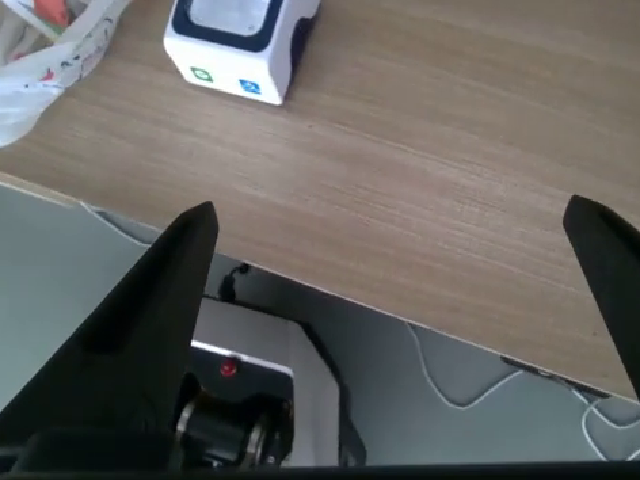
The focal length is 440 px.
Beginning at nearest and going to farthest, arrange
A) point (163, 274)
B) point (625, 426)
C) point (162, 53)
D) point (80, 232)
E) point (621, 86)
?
point (163, 274) → point (621, 86) → point (162, 53) → point (625, 426) → point (80, 232)

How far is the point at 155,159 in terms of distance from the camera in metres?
0.409

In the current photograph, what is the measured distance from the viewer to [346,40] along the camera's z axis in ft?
1.312

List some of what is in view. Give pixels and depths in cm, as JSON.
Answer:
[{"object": "scanner", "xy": [243, 44], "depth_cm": 34.7}]

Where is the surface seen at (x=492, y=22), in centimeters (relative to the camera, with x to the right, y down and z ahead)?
(15.5, -19.5, 38.1)

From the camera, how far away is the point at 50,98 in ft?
1.343

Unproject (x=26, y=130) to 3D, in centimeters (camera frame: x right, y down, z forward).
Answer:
(-26.4, -9.9, 41.8)

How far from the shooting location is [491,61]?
374 mm

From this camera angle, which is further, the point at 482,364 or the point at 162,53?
the point at 482,364

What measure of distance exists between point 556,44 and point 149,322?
1.360 feet

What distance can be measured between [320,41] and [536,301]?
0.964ft

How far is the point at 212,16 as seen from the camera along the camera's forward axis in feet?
1.168

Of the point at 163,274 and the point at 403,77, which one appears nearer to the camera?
the point at 163,274

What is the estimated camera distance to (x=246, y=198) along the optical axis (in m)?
0.388

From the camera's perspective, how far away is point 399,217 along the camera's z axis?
363mm

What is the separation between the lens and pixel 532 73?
1.202 feet

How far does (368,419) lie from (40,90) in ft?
3.008

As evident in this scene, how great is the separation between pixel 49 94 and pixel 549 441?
1.094 metres
